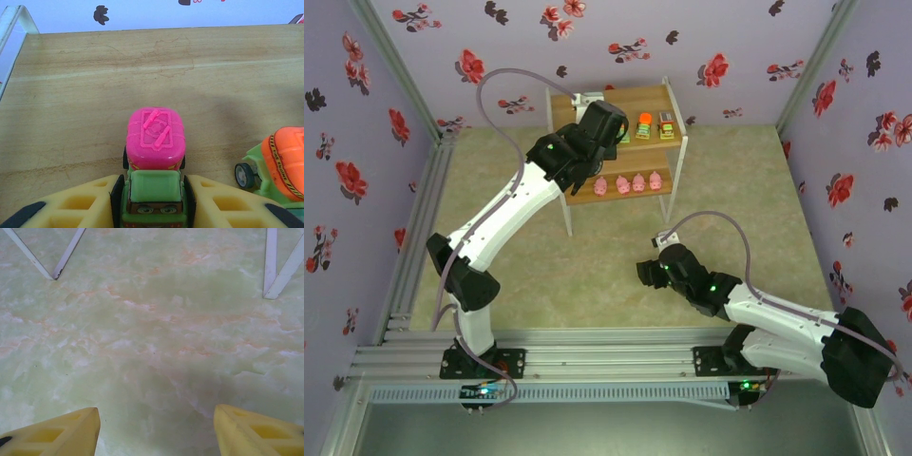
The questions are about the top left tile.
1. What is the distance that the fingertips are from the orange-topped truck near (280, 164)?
It measures 2.2 inches.
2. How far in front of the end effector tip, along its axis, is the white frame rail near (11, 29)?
2.9 inches forward.
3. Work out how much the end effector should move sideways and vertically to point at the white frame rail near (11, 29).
Translate 4.0 inches to the left and 2.4 inches up.
